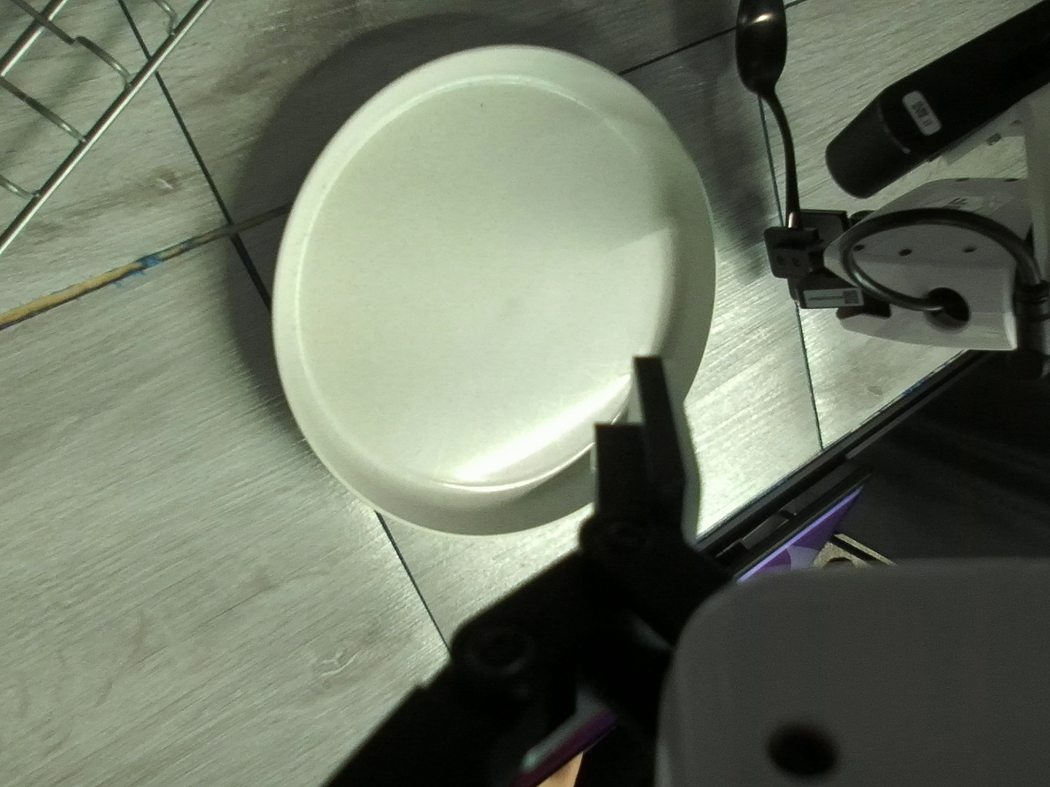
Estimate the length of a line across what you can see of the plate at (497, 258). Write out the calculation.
True size ~ 25.1 cm
Edges: (330, 469), (649, 103)
Size in the image = sqrt((649 - 330)**2 + (469 - 103)**2) = 486 px
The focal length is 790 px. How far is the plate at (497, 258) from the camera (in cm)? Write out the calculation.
Depth = focal length * true size / size in the image = 790 * 25.1 / 486 = 40.8 cm
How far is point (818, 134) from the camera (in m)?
0.510
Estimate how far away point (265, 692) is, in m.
0.410
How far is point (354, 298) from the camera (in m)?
0.378
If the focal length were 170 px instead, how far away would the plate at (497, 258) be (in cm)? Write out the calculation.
Depth = focal length * true size / size in the image = 170 * 25.1 / 486 = 8.8 cm
